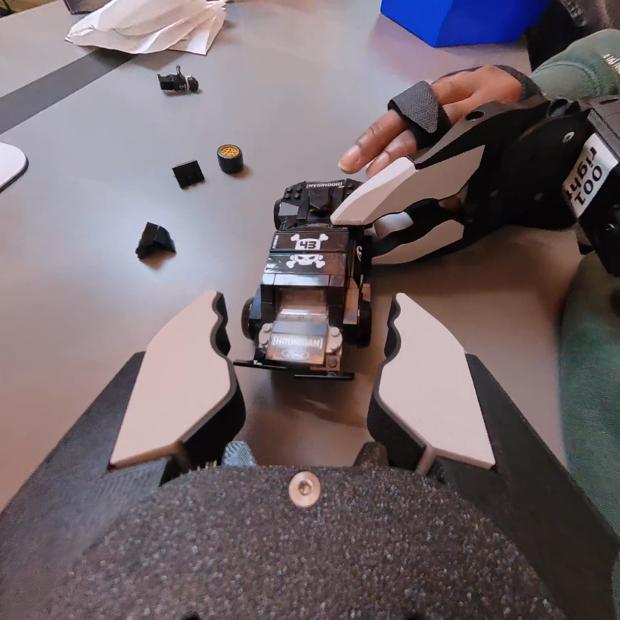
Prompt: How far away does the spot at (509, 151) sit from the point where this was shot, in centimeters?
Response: 14.8 cm

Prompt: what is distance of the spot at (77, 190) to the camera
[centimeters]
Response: 22.4 cm

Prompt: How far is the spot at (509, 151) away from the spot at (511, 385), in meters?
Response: 0.152 m

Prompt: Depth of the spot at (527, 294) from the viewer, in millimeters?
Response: 228 mm

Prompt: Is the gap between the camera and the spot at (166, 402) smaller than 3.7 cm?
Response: no

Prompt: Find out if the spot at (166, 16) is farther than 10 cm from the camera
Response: yes

